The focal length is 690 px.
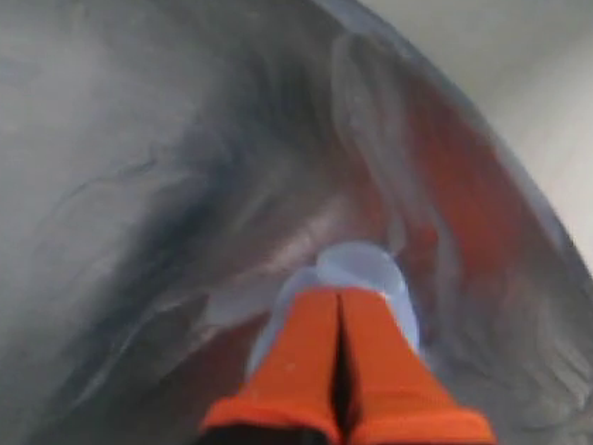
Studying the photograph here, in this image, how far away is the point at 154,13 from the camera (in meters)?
0.116

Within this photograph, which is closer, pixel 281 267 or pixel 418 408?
pixel 418 408

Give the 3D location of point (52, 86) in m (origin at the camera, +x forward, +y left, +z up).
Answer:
(0.118, 0.041, 0.023)

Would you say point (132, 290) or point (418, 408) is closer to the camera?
point (418, 408)

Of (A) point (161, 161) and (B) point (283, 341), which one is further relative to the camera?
(A) point (161, 161)

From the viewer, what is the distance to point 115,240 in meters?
0.123

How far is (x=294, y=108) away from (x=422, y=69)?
0.078 feet

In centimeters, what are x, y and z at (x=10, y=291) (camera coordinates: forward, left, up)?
(12.2, 4.8, -1.1)

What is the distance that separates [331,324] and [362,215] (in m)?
0.030

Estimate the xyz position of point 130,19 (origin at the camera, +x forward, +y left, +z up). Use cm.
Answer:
(11.7, 2.8, 3.4)

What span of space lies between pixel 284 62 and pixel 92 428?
2.79 inches

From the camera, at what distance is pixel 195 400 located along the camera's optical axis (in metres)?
0.128

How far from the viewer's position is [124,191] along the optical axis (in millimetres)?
122

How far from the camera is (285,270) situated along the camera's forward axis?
0.127 metres

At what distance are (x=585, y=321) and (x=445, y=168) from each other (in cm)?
3.7

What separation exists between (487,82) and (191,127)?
56 mm

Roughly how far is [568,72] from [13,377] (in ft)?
0.373

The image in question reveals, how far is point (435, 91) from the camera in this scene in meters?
0.116

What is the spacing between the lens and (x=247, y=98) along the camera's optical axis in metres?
0.122

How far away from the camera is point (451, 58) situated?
127 mm

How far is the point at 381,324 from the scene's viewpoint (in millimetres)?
103
